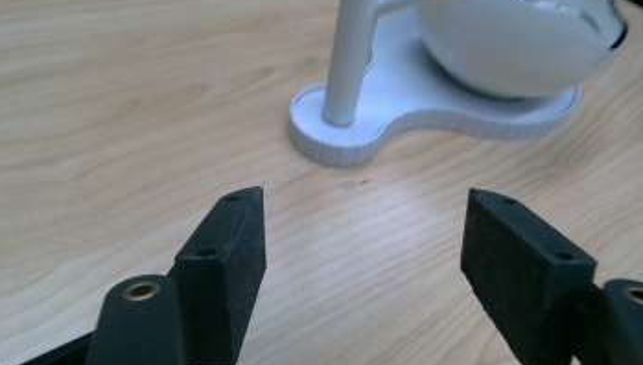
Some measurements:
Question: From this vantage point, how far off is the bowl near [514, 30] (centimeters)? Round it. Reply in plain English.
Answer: The bowl near [514, 30] is at a depth of 25 centimeters.

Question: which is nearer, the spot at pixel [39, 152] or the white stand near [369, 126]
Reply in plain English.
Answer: Weighing the spot at pixel [39, 152] against the white stand near [369, 126] for camera distance, the nearer is the spot at pixel [39, 152].

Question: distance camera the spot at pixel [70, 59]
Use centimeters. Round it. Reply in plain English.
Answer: Along the camera's viewing axis, the spot at pixel [70, 59] is 27 centimeters out.

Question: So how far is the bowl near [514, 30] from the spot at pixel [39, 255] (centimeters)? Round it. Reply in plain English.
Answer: The distance from the bowl near [514, 30] to the spot at pixel [39, 255] is 28 centimeters.

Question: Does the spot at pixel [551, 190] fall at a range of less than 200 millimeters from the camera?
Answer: No

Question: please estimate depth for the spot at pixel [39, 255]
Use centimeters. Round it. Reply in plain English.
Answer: The z-distance from the camera to the spot at pixel [39, 255] is 17 centimeters.

